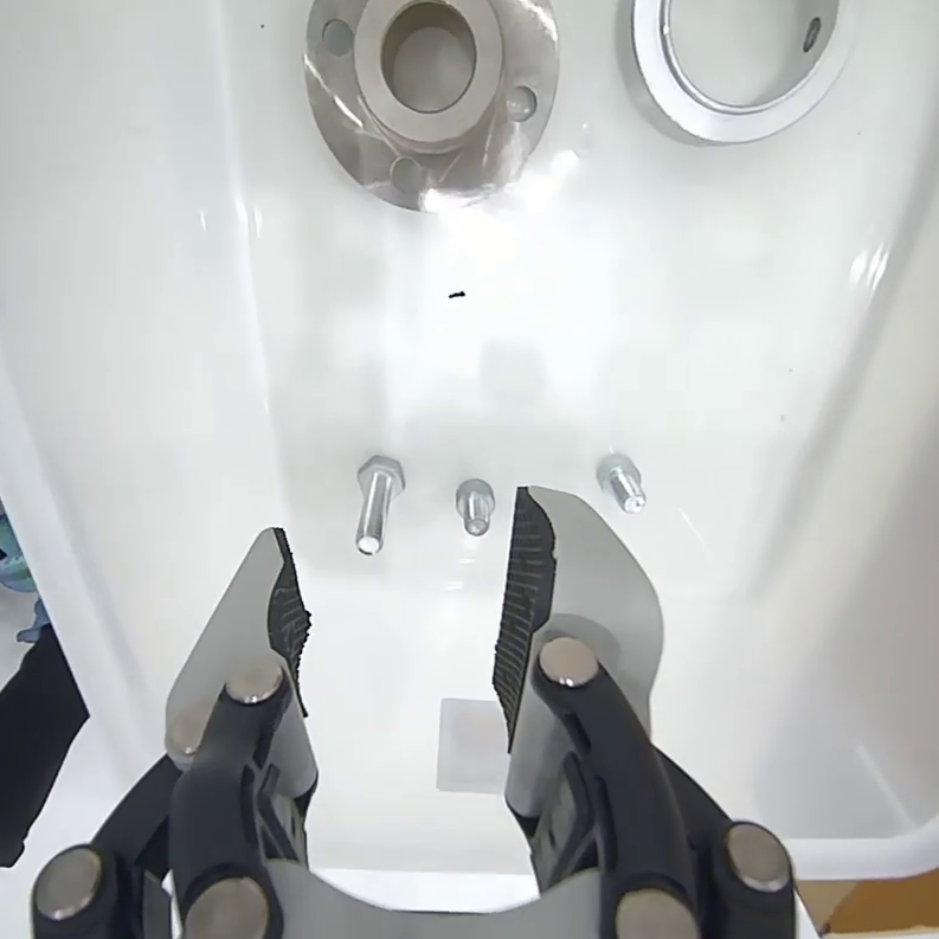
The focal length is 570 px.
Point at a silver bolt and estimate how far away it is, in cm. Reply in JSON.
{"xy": [379, 481], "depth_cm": 17.9}
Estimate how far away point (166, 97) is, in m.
0.13
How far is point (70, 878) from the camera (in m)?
0.07
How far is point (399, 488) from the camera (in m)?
0.19
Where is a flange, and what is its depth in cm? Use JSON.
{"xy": [432, 64], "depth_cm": 11.2}
